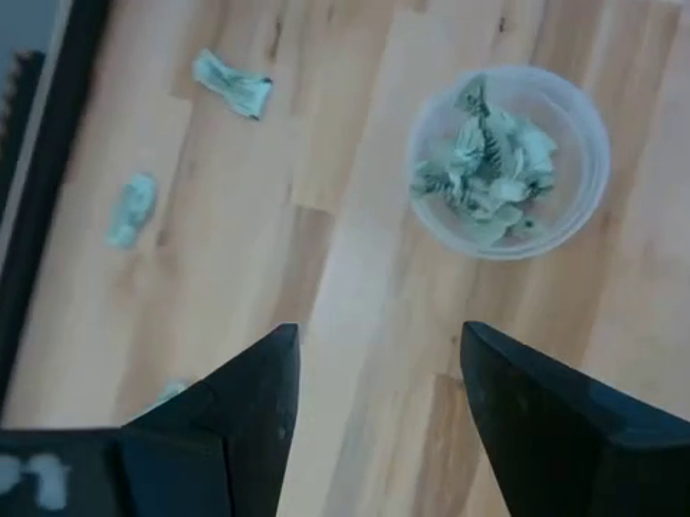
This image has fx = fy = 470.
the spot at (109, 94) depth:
0.363m
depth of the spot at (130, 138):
0.357m
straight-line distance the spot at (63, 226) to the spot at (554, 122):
0.357m
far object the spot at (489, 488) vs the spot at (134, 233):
the spot at (134, 233)
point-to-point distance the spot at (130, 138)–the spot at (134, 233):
0.074m
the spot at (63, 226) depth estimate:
0.364m
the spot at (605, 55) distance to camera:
0.293m
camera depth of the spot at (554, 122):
0.255m
